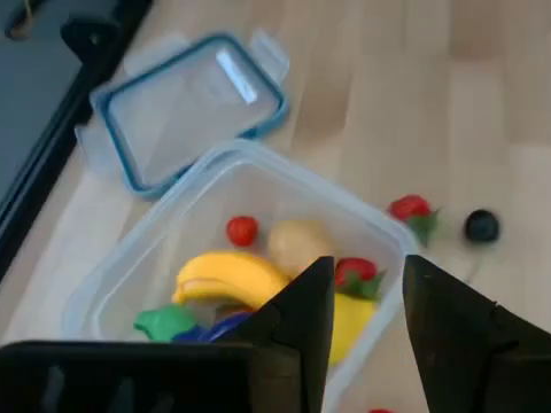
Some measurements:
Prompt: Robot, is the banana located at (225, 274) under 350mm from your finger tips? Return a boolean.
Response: true

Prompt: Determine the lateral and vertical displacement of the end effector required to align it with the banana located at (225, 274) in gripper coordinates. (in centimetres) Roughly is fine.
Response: 8cm left, 8cm down

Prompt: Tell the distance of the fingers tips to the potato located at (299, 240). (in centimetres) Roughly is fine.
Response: 15cm

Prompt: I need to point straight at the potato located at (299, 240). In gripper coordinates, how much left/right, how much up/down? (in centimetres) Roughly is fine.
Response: 3cm left, 5cm down

